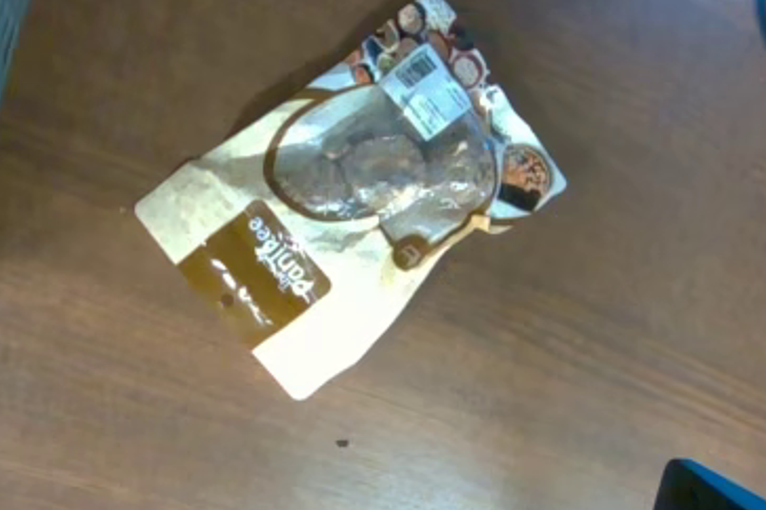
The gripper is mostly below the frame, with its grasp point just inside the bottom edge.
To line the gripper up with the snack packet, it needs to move 12 mm left.
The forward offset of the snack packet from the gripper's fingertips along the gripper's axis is 305 mm.
